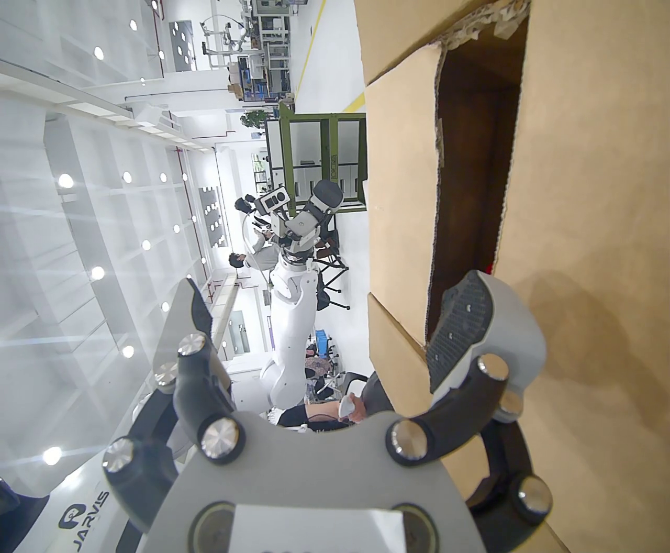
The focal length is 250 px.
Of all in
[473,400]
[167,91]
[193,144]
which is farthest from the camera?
[193,144]

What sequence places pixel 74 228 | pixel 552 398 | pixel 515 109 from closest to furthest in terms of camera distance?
pixel 552 398 → pixel 515 109 → pixel 74 228

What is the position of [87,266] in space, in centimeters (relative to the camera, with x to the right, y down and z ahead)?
(-403.1, 2.0, 400.1)

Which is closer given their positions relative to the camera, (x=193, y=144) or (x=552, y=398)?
(x=552, y=398)

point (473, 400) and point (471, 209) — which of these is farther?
point (471, 209)

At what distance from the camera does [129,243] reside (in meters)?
4.743

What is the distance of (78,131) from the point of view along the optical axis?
3.876m

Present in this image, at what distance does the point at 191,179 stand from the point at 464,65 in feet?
23.409

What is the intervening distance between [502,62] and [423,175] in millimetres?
100

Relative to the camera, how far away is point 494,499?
0.059 m

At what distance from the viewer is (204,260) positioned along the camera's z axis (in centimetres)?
656.0

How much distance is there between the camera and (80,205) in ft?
12.871

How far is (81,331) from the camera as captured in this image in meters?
3.853

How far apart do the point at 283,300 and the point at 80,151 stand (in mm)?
5668

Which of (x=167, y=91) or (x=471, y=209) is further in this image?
(x=167, y=91)

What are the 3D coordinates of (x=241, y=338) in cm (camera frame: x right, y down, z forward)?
(-210.4, 176.9, 607.5)

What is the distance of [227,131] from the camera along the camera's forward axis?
5712 mm

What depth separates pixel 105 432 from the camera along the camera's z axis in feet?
13.060

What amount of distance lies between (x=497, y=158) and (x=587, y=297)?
263 mm

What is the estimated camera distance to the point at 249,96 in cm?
495.5

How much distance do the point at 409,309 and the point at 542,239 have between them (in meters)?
0.153

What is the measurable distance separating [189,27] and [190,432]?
735.9 cm

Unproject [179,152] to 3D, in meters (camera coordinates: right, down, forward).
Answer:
(-3.707, -2.852, 6.126)
